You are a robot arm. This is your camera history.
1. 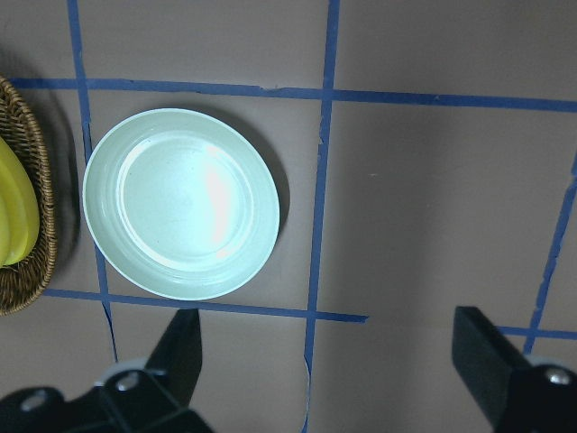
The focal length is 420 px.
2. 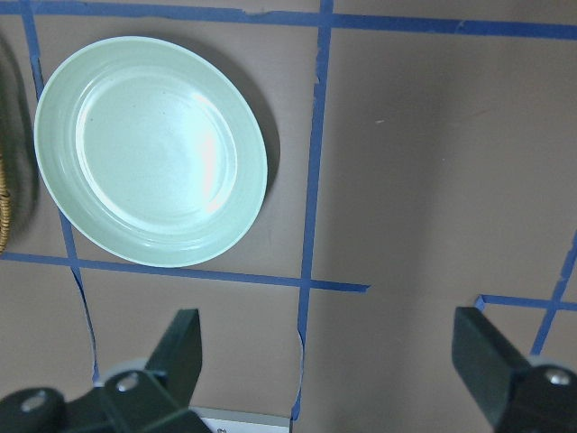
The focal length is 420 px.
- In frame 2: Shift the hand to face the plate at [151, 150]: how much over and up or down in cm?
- Left by 14.2 cm, up by 5.0 cm
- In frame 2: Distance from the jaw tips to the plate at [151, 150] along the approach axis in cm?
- 22.1 cm
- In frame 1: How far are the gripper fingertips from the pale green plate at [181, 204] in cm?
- 30.9 cm
